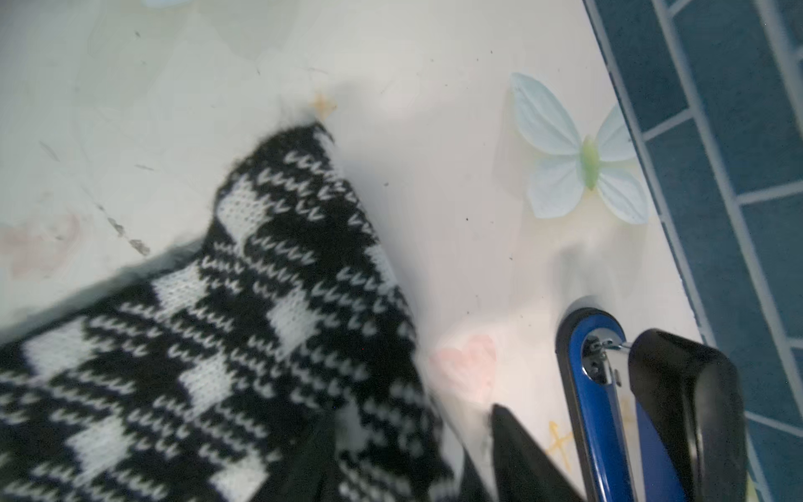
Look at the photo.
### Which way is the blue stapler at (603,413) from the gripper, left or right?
right

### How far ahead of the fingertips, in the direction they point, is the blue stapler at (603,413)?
approx. 0.041 m

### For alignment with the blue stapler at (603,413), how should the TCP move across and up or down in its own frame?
right: 0.110 m, down: 0.053 m

